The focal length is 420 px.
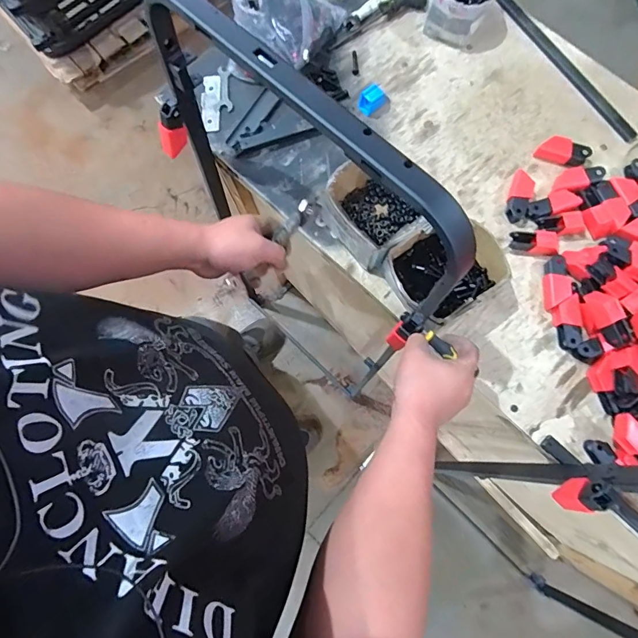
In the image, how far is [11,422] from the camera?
19.9cm

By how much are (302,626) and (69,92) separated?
2.093 meters

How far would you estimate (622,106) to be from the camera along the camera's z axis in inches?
30.81

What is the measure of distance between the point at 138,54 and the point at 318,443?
1704 mm

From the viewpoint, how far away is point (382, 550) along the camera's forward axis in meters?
0.349

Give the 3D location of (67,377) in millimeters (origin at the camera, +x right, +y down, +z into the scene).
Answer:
(-141, 33, 234)

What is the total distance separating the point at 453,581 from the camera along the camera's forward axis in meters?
1.410

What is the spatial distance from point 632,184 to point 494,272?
0.997ft

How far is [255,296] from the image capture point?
1.492 meters

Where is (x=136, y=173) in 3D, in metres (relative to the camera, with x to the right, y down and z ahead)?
(-0.703, -0.561, 1.610)

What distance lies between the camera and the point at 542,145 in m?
0.742

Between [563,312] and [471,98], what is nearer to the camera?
[563,312]

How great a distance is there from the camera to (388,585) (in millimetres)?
326

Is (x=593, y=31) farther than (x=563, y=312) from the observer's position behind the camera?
Yes

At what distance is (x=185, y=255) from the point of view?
0.463m

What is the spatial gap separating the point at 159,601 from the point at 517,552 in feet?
4.925

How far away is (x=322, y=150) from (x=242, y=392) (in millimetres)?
555

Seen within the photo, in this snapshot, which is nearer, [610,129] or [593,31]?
[610,129]

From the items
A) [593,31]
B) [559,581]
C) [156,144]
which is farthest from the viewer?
[593,31]

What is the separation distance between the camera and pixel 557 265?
27.77 inches

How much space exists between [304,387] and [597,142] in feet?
3.396

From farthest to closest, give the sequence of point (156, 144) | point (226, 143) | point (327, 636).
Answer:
point (156, 144) > point (226, 143) > point (327, 636)

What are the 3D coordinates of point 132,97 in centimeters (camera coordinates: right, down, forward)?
(-76.4, -90.6, 171.4)
